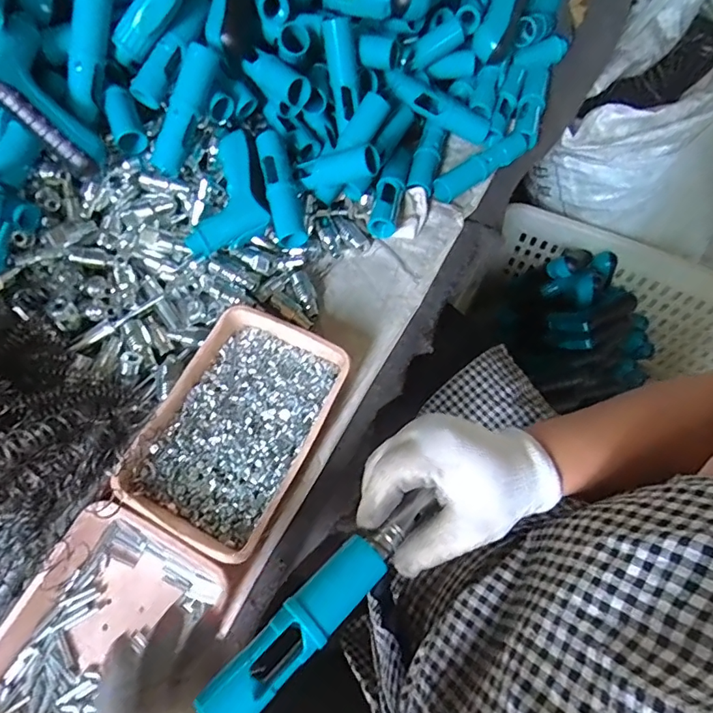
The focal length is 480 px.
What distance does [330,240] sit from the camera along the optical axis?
1.750 ft

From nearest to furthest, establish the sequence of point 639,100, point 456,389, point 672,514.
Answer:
point 672,514 → point 456,389 → point 639,100

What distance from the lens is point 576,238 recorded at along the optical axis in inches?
34.86

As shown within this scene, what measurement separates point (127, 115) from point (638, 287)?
2.892 ft

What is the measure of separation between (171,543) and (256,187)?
340 millimetres

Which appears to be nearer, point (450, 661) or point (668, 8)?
point (450, 661)

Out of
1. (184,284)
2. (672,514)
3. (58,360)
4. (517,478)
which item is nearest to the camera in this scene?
(672,514)

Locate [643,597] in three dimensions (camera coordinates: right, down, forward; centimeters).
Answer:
(13.9, 11.7, 23.3)

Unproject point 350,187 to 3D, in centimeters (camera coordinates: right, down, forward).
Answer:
(-0.6, -18.4, 52.6)

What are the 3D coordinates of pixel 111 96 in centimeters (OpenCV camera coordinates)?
(-24.0, -25.4, 47.3)

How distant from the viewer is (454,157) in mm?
591

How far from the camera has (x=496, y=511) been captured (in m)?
0.298

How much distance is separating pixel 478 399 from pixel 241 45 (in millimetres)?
461

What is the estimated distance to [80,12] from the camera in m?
0.437

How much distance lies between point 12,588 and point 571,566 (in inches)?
16.73

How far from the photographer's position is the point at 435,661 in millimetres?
331

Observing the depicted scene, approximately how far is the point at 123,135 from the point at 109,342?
20.2 centimetres

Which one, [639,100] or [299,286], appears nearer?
[299,286]

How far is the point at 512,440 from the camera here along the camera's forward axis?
0.328m

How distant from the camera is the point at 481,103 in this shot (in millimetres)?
571

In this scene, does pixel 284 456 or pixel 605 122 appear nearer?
pixel 284 456

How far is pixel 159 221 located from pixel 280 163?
14.2 cm

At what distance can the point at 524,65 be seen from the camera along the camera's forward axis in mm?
617
